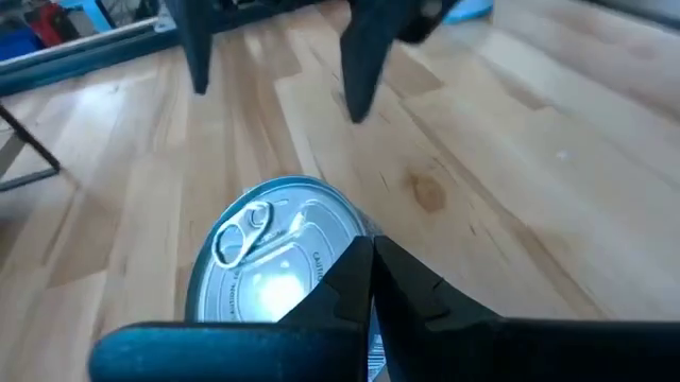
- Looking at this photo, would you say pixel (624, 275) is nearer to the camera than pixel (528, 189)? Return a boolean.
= true
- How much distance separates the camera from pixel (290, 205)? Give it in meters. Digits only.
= 0.141
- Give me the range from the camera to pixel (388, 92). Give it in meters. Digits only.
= 0.289
